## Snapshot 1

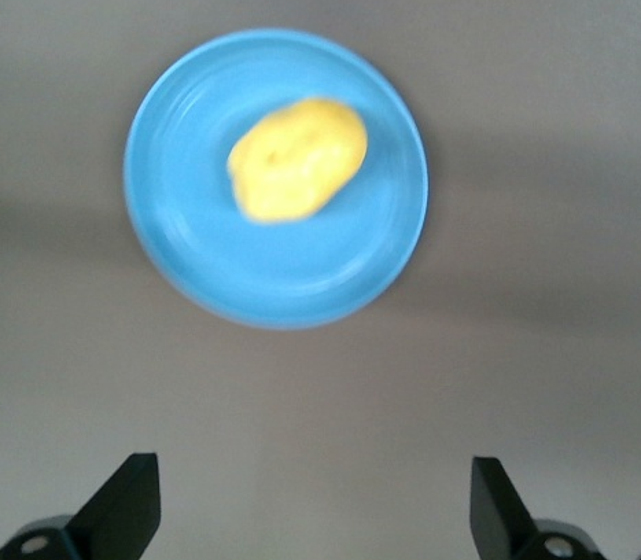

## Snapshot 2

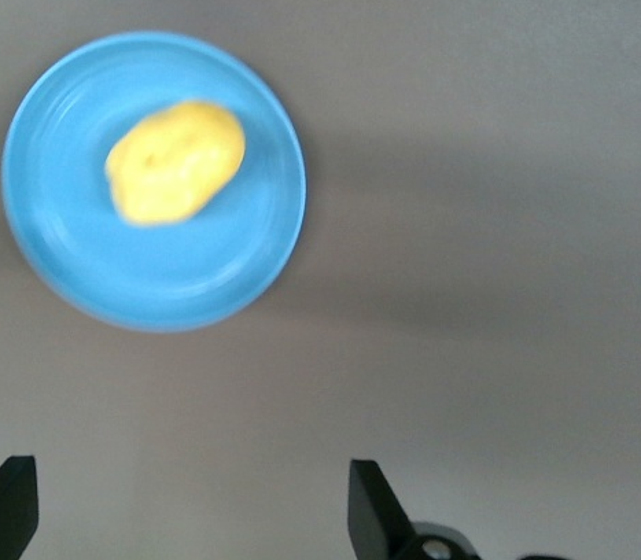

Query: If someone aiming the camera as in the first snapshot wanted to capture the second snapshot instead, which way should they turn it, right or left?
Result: right
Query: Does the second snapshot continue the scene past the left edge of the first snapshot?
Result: no
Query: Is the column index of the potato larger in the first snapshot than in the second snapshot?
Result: yes
